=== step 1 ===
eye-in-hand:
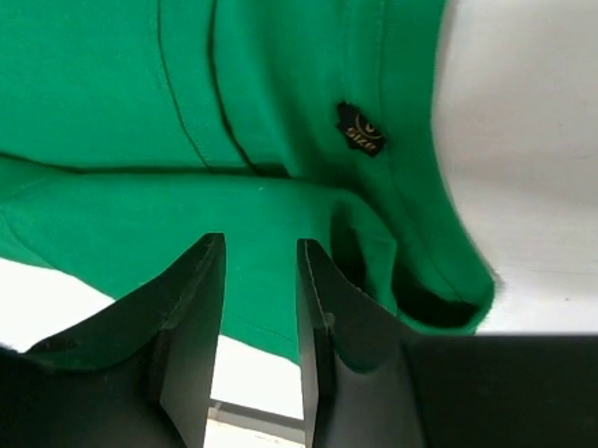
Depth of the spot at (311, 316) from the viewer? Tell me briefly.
Estimated at 9 cm.
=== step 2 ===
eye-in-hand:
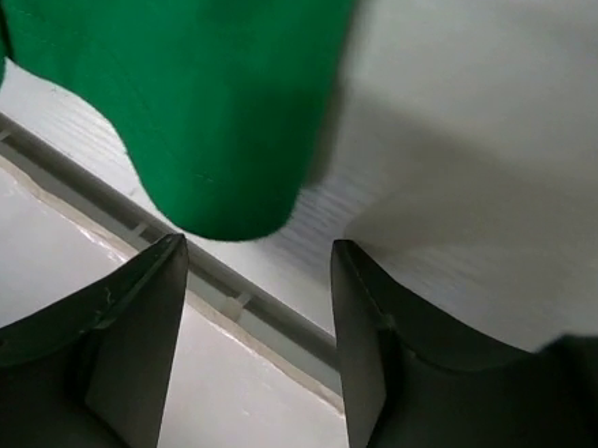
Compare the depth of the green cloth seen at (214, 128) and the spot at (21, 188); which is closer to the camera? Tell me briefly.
The green cloth seen at (214, 128), it seems.
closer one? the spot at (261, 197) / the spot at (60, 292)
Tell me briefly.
The closer one is the spot at (261, 197).
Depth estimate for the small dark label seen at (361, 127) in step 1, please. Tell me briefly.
It's roughly 16 cm from the lens.
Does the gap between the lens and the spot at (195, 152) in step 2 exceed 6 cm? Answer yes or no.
Yes.
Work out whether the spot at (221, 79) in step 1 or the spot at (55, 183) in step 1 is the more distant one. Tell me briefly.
It's the spot at (55, 183) in step 1.
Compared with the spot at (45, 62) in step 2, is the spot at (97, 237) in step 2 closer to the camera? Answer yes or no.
No.
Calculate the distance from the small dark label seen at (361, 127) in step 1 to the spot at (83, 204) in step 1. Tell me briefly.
Close to 14 cm.
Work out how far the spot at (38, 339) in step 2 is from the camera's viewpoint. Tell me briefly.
The depth is 8 cm.
